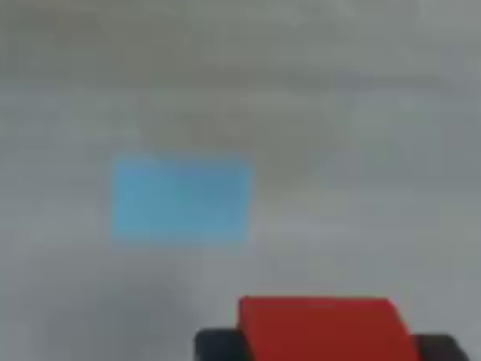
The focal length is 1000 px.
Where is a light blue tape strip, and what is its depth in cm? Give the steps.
Location: (168, 200)
Edge pixels: (112, 198), (249, 198)
Size in pixels = 249 - 112 = 137 px
True size: about 2.7 cm
Depth = focal length * true size / size in pixels = 1000 * 2.7 / 137 = 19.7 cm
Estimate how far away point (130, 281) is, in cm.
20.5
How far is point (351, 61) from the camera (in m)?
0.188
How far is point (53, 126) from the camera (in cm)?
19.1
